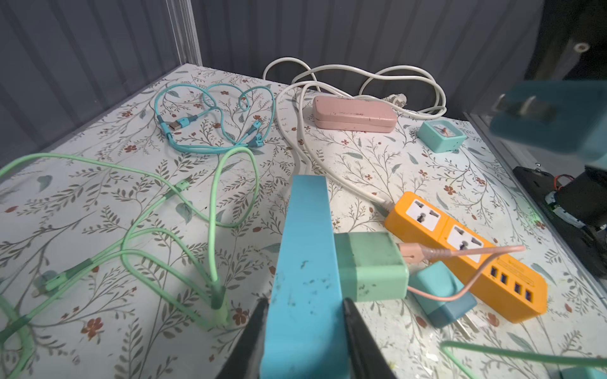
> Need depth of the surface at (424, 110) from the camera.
54.9 cm
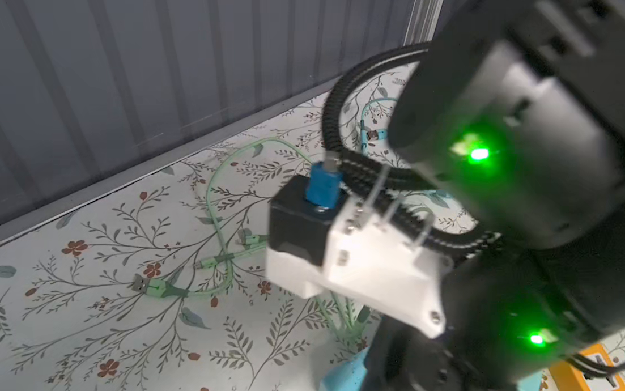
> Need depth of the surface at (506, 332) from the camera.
13.4 cm
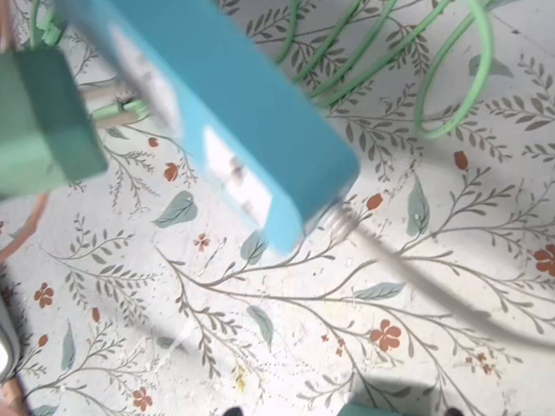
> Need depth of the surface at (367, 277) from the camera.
19.9 cm
